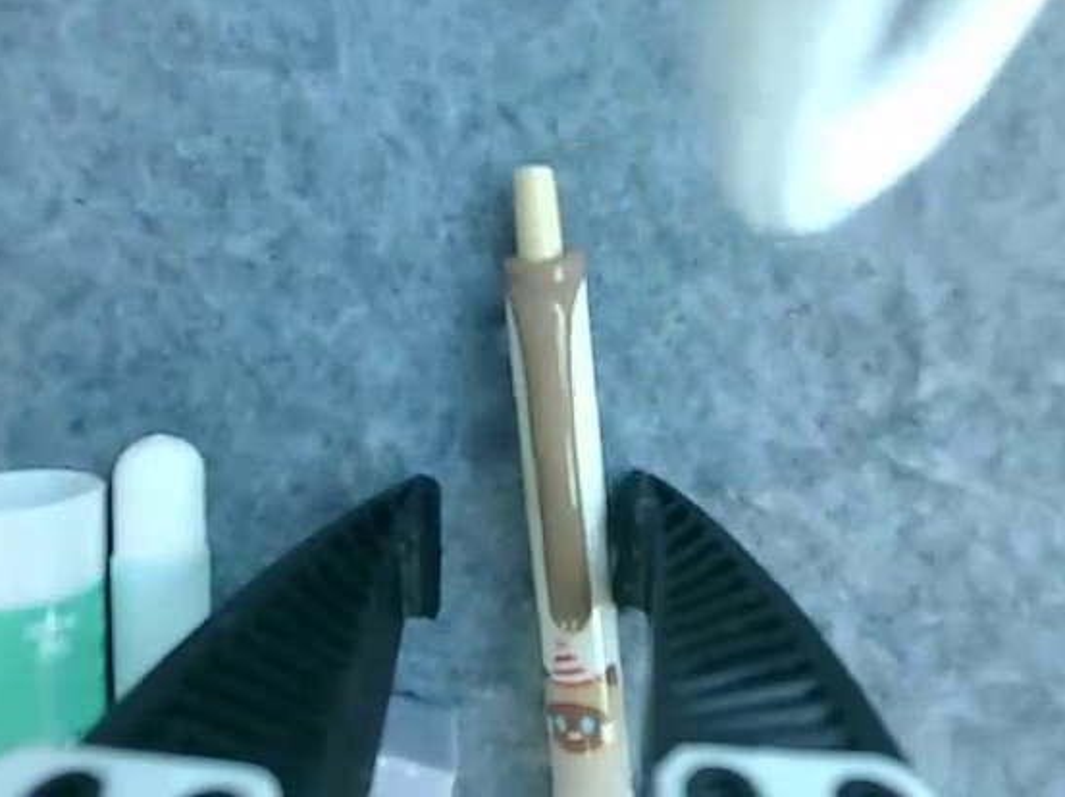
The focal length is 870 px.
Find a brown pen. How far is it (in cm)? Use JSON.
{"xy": [557, 432], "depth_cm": 11.0}
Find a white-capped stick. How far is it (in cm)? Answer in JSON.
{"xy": [160, 528], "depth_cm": 10.8}
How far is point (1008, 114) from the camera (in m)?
0.115
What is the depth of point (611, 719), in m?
0.115
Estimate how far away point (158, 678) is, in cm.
8.6
